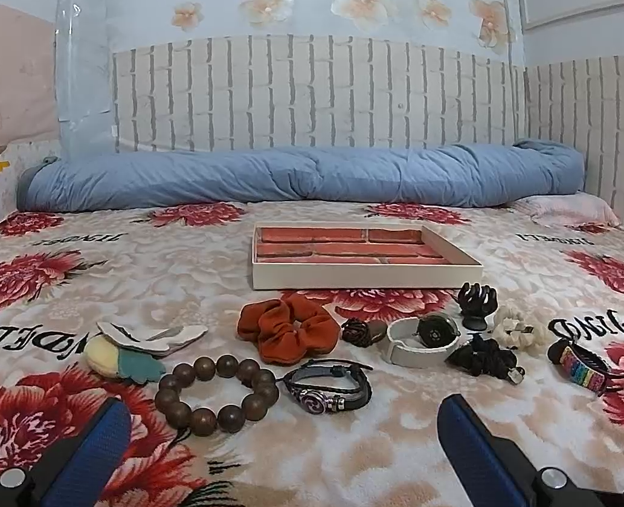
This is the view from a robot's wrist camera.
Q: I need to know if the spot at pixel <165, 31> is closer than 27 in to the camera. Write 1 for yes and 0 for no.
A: 0
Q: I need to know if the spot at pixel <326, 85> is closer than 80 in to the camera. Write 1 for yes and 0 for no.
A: 1
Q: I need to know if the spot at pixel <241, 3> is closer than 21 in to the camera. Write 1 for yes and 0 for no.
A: 0
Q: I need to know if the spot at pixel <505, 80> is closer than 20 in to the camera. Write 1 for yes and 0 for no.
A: 0
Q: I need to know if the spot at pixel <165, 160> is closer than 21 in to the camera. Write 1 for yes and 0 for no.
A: 0
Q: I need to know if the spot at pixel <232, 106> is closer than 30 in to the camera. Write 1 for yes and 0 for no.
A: 0
